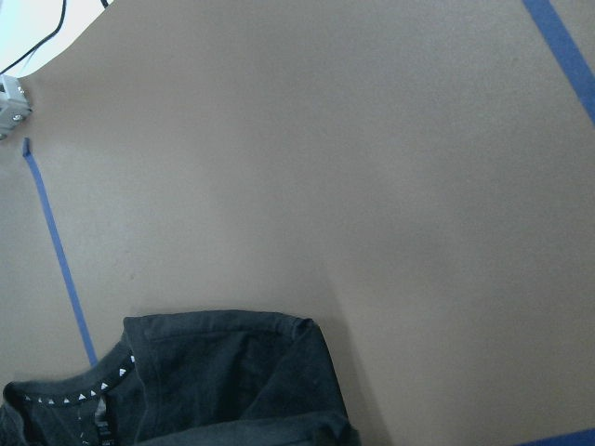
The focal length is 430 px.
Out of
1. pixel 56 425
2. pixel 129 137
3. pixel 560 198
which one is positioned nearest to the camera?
pixel 560 198

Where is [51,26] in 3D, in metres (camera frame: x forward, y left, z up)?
(0.560, 0.323, 0.256)

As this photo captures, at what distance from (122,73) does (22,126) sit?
0.131m

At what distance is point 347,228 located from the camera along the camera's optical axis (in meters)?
0.264

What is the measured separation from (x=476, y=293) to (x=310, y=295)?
9.9 cm

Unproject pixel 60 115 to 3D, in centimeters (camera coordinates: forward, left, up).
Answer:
(38.3, 21.2, 9.5)

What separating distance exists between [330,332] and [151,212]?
170 mm

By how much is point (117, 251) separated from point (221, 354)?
128mm

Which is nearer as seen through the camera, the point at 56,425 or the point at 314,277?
the point at 314,277

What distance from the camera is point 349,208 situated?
0.863 feet

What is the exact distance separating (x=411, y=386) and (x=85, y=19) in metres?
0.553

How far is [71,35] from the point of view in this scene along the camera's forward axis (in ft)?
1.779

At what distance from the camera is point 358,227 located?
26.1 centimetres

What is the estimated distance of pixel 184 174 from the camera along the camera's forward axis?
1.053ft

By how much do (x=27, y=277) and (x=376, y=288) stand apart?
0.340 metres

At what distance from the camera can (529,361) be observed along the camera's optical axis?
219 mm

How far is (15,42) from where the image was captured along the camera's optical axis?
59.5cm

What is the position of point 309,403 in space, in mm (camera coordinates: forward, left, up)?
(270, -7, -114)

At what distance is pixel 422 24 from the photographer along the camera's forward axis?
0.796 ft

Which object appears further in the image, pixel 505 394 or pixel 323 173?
pixel 323 173

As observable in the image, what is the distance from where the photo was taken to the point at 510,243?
0.223 meters

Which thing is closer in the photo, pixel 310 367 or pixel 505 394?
pixel 505 394

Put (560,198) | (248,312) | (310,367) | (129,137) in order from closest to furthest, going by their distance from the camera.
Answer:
(560,198), (310,367), (248,312), (129,137)
